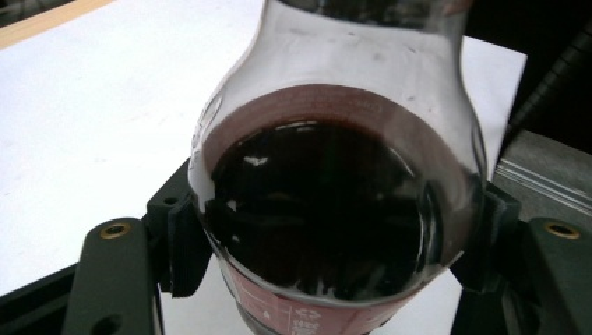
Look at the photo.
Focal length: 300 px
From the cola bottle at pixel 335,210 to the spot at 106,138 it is 10.4 inches.
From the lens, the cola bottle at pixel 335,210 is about 2.5 inches away.
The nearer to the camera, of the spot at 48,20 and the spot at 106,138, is the spot at 106,138.
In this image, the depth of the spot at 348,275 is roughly 2.5 inches.
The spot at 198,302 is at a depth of 7.2 inches.
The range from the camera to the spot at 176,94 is 11.8 inches.
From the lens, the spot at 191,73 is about 12.7 inches away.
